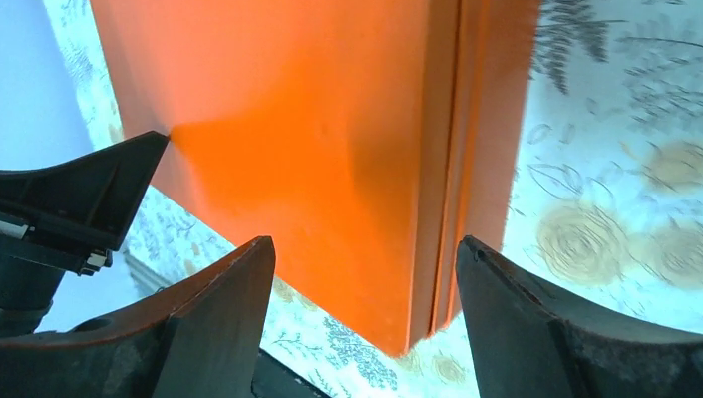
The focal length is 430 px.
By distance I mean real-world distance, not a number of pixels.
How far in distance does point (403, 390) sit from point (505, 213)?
19.3cm

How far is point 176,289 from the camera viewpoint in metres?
0.10

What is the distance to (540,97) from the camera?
0.612 ft

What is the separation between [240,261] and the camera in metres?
0.12

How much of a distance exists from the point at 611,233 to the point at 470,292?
0.10m

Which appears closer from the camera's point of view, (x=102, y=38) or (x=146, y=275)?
(x=102, y=38)

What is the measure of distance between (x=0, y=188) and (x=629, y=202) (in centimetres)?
33.2

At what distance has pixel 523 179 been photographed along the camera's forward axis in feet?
0.68

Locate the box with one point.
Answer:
(498, 45)

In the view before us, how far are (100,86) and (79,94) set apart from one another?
110 millimetres

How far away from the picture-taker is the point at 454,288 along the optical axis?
197 millimetres

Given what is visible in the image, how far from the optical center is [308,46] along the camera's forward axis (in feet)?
0.56

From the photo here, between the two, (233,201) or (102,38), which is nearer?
(233,201)

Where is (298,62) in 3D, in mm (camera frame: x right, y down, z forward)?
(-22, -57, 180)

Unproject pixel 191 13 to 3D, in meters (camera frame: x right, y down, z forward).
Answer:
(-0.084, -0.098, 0.227)

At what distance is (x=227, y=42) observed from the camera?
0.21 meters

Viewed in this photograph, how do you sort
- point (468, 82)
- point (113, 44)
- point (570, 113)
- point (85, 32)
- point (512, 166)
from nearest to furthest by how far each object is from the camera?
point (468, 82), point (570, 113), point (512, 166), point (113, 44), point (85, 32)

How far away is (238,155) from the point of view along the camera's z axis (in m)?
0.24
